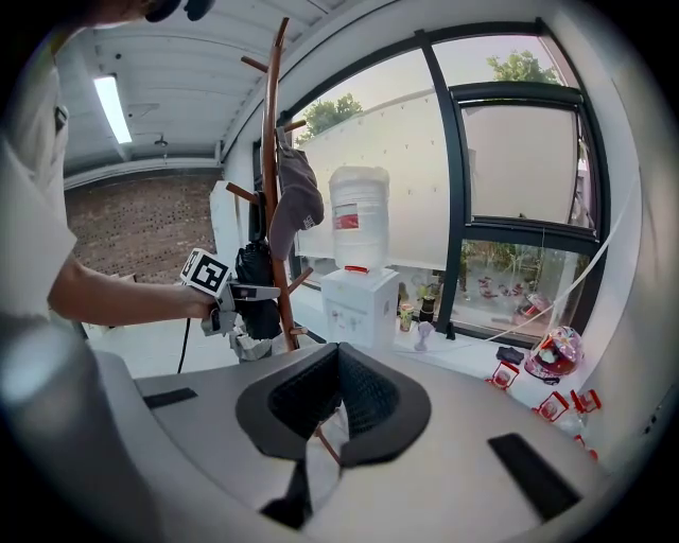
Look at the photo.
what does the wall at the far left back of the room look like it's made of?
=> Exposed brick
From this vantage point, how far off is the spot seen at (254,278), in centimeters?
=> 33.1
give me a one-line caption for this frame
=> A person's arm holds a gripper with a black-and-white marker next to a coat stand, with a water dispenser and large windows behind it.
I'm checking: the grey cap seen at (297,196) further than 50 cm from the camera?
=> No
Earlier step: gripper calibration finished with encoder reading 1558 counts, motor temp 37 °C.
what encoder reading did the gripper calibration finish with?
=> The gripper calibration finished with an encoder reading of 1558 counts.
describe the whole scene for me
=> This is a wide fisheye view of a white-ceilinged room, with a gripper's dark jaws in the foreground and a person on the left holding another gripper with a square marker. A wooden coat stand with a cap and a black bag on it stands near a white water dispenser. Large dark-framed windows look out on a pale wall and some greenery, and red-trimmed items and a colourful patterned hat sit on the right.
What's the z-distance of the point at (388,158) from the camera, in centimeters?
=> 99.4
